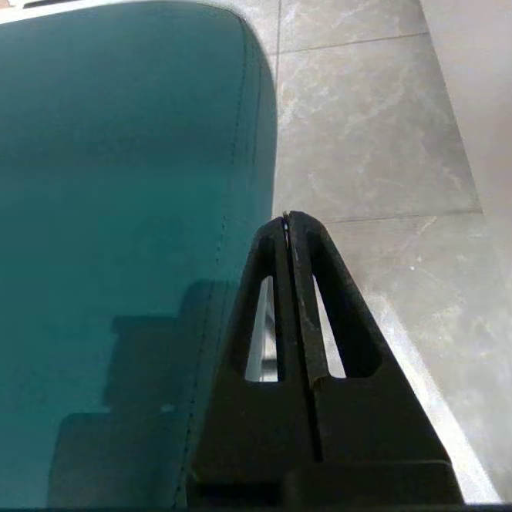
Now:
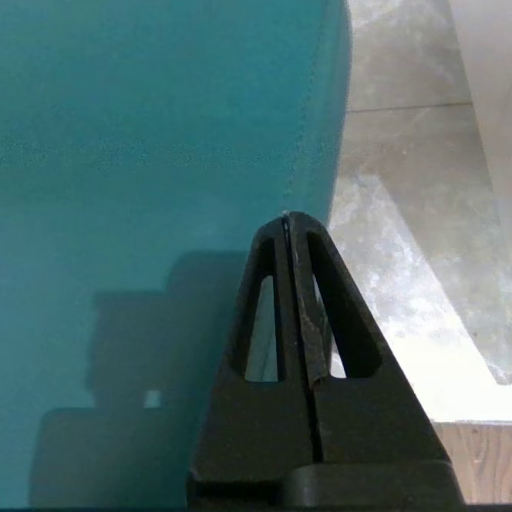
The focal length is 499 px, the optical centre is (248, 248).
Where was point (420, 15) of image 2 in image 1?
[421, 111]
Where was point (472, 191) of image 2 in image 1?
[489, 315]
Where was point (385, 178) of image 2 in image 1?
[393, 298]
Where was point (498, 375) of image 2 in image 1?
out of view
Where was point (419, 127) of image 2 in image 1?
[426, 238]
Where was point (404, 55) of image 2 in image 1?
[406, 156]
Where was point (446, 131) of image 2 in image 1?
[457, 242]
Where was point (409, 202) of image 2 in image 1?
[420, 327]
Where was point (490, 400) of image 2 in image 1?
out of view
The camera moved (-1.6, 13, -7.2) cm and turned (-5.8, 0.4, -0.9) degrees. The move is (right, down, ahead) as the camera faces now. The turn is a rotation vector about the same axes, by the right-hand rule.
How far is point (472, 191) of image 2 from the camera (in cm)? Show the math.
In image 1: (489, 315)
Lens distortion: small
With the camera's turn undone = (489, 315) rotated by (5.8, -0.4, 0.9) degrees = (482, 268)
Disparity in y = 268 − 191 = 77 px
Pixels from centre = 268 − 248 = 20 px
Depth = (focal length × move down − pixels from centre × move ahead) ÷ disparity = (499 × 13 − 20 × (-7.2)) ÷ 77 = (6487 − (-144)) ÷ 77 = 6631 ÷ 77 = 86.1 cm
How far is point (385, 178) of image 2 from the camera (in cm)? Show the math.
In image 1: (393, 298)
Lens distortion: small
With the camera's turn undone = (393, 298) rotated by (5.8, -0.4, 0.9) degrees = (388, 249)
Disparity in y = 249 − 178 = 71 px
Pixels from centre = 249 − 248 = 1 px
Depth = (focal length × move down − pixels from centre × move ahead) ÷ disparity = (499 × 13 − 1 × (-7.2)) ÷ 71 = (6487 − (-7.2)) ÷ 71 = 6494.2 ÷ 71 = 91.5 cm
